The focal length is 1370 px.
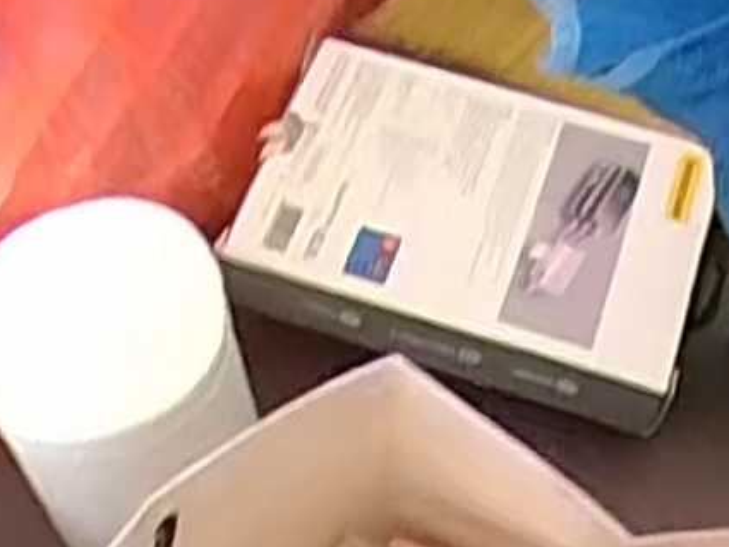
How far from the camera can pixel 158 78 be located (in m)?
0.501

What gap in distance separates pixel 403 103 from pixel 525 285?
0.293ft

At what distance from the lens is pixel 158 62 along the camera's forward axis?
0.501m

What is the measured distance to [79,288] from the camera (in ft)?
1.409

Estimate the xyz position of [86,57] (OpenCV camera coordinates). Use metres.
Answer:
(-0.100, -0.078, 0.492)

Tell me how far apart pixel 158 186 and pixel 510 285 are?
13.3 centimetres

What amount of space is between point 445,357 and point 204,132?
0.403 feet

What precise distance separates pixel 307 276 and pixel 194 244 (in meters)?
0.069

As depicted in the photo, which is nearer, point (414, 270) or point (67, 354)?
point (67, 354)

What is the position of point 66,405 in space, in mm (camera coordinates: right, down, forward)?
(-90, 39, 416)

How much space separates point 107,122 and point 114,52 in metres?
0.027

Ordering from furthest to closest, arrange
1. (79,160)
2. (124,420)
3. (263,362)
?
(263,362) > (79,160) > (124,420)

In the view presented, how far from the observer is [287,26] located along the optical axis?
53.0cm

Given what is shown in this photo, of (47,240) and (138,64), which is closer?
(47,240)

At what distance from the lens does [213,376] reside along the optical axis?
42.0 centimetres

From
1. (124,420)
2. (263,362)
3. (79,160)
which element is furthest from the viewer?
(263,362)

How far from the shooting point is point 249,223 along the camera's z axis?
505 mm

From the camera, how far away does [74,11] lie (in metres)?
0.494

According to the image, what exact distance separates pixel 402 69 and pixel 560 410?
14.8 cm

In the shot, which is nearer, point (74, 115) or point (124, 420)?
point (124, 420)

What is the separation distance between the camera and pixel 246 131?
524 mm

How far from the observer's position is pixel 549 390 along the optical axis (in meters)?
0.502

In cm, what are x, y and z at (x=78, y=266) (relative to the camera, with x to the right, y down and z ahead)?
(-9.0, -0.2, 43.2)
